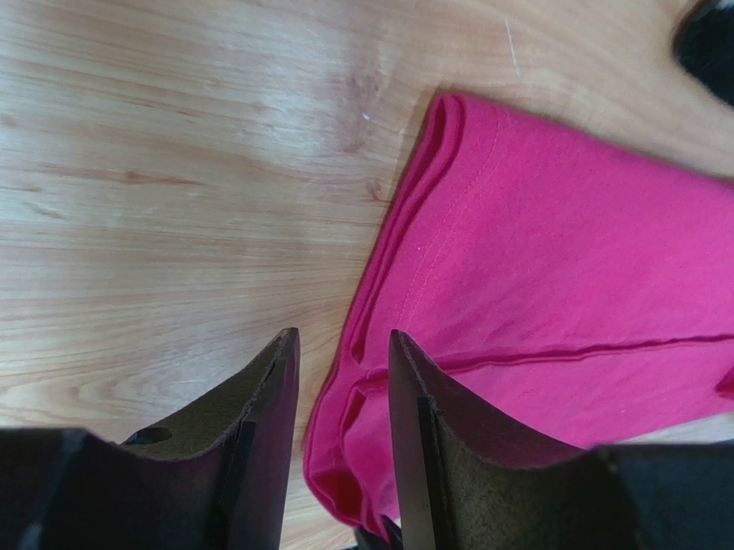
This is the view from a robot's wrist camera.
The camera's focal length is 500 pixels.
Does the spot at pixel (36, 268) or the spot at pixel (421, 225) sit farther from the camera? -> The spot at pixel (421, 225).
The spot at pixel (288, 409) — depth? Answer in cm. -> About 11.0 cm.
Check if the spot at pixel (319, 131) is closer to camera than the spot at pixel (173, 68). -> Nope.
